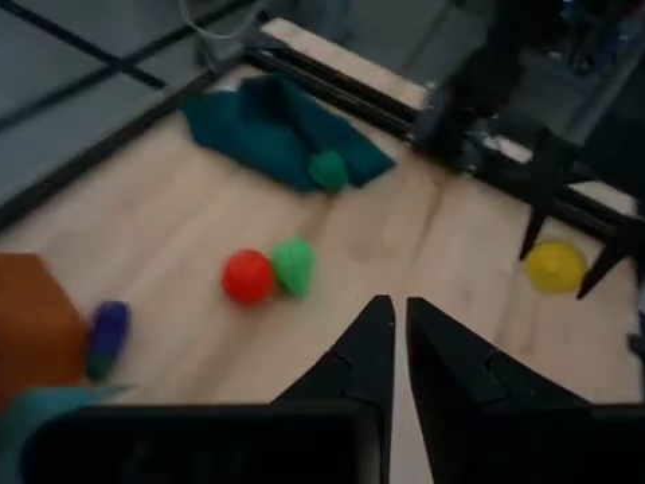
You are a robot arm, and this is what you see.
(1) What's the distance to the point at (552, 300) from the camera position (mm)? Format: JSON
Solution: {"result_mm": 571}
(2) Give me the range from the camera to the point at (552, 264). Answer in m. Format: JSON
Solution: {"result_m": 0.303}
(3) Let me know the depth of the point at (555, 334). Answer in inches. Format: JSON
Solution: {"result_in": 21.1}
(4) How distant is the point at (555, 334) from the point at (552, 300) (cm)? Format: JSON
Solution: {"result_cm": 5.5}
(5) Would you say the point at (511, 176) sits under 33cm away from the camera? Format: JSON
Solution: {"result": false}
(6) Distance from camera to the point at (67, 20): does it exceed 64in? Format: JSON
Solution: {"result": true}
